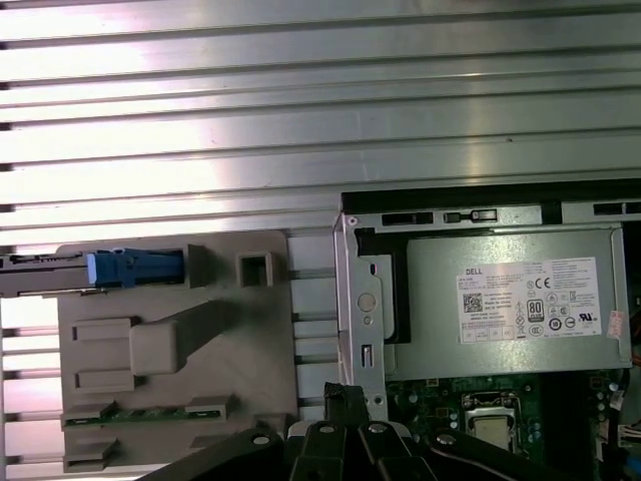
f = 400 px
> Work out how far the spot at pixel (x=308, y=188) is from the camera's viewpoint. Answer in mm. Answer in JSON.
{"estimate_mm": 377}
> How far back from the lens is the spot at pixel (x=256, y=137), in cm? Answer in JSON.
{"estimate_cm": 37.9}
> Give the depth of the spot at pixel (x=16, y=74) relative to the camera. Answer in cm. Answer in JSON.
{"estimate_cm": 38.3}
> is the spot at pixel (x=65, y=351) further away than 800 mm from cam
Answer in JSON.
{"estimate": false}
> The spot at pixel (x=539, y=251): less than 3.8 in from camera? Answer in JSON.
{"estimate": false}
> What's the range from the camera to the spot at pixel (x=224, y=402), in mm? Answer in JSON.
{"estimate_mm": 347}
